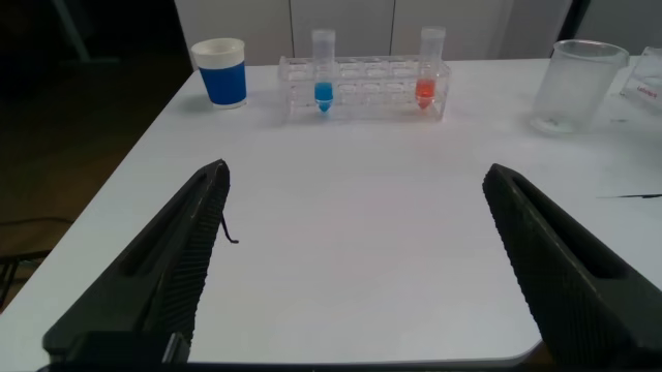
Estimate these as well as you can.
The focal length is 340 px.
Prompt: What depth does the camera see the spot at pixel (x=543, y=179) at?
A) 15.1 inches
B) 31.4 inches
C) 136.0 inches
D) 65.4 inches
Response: A)

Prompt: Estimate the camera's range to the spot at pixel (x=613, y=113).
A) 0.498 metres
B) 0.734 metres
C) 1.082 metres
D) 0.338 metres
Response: A)

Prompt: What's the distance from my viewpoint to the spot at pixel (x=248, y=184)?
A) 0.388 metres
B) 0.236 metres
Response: A)

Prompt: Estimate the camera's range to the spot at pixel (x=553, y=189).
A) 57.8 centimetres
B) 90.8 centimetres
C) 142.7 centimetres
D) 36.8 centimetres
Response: D)

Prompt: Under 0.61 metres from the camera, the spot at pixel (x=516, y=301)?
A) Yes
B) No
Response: A)

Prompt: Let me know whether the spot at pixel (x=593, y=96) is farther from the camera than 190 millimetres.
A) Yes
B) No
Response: A)

